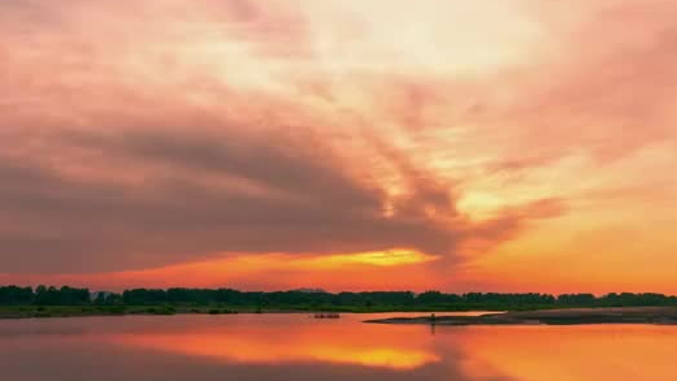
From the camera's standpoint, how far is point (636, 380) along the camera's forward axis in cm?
4263

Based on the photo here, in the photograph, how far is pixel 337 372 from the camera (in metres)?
50.0

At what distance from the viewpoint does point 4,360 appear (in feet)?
197

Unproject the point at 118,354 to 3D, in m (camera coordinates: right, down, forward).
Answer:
(-19.56, 14.95, 66.78)

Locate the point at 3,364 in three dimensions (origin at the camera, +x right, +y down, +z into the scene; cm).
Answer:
(-2537, 1345, 5699)

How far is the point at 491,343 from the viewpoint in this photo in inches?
2921

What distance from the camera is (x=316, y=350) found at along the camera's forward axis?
228ft

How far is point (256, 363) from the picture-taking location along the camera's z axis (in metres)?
57.1

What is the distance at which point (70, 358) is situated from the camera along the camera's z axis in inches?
2471

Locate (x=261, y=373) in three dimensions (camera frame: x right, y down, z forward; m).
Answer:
(-5.07, 12.61, 49.95)

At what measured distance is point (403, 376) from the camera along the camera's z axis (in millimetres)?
47263

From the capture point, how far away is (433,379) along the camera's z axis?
4586 centimetres
